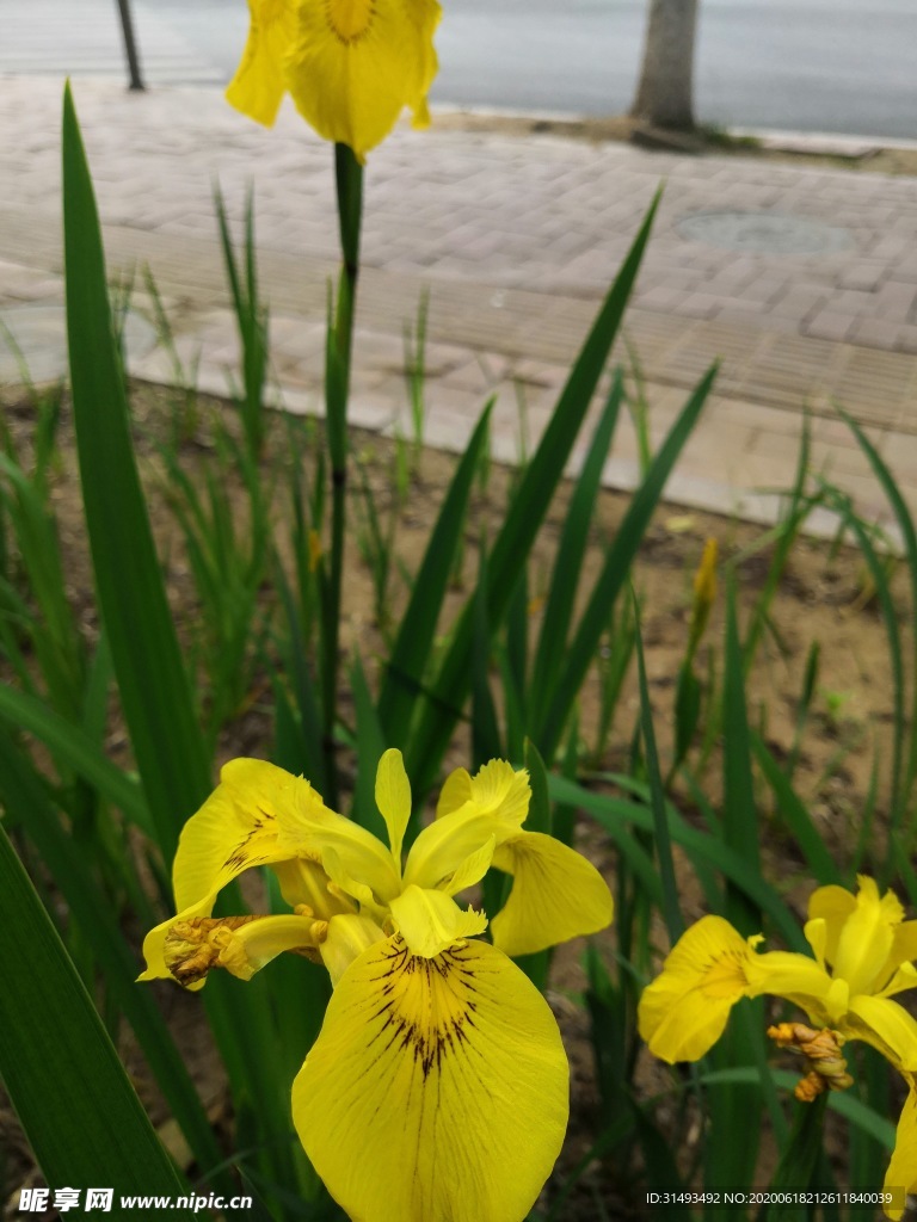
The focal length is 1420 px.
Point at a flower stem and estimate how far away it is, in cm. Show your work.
Pixel: (342, 438)
Opposite edges: (326, 800), (346, 149)
Apparent size = sqrt((346 - 326)^2 + (800 - 149)^2) = 651 px
Physical size: about 30.7 cm
Depth = focal length * physical size / apparent size = 1420 * 30.7 / 651 = 67.0 cm
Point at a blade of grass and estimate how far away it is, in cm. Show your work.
Pixel: (524, 522)
Opposite edges: (417, 785), (657, 195)
Apparent size = sqrt((657 - 417)^2 + (785 - 195)^2) = 637 px
Physical size: about 33.4 cm
Depth = focal length * physical size / apparent size = 1420 * 33.4 / 637 = 74.5 cm
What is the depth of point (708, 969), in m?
0.548
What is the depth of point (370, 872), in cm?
48.6
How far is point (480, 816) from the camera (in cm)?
48.6
